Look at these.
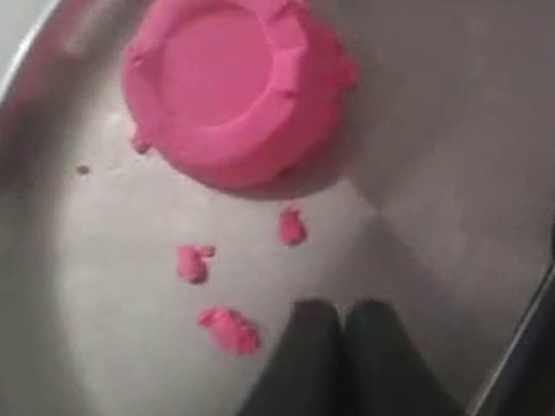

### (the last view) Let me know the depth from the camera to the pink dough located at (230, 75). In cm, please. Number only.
25.4

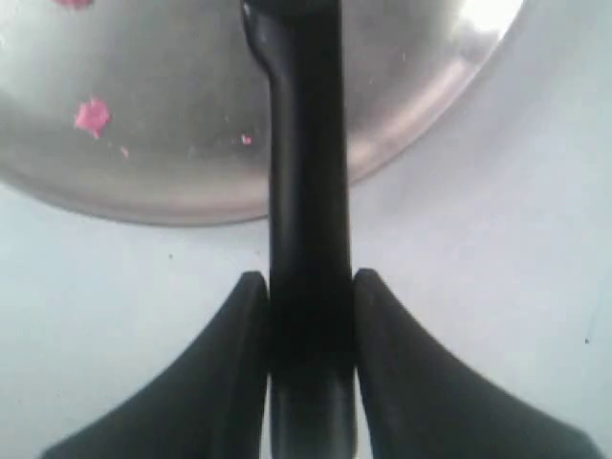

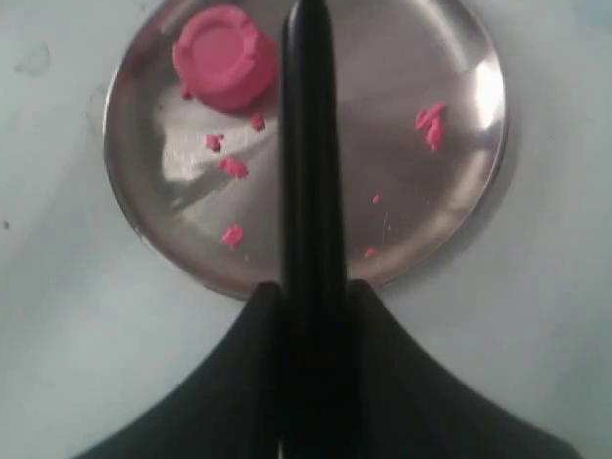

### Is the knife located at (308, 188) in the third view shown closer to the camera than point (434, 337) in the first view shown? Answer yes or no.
yes

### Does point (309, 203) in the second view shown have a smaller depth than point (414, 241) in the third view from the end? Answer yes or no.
yes

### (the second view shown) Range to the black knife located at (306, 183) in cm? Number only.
11.3

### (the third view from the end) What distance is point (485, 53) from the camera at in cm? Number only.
27.5

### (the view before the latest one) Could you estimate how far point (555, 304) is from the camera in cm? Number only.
23.3

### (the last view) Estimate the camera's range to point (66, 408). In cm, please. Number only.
30.5

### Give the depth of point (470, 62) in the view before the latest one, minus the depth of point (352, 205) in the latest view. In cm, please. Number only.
-11.5

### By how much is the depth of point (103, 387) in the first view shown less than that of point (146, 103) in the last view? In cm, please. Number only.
6.7

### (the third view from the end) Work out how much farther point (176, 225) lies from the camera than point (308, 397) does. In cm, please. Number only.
18.0

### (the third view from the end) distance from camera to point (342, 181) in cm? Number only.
27.2

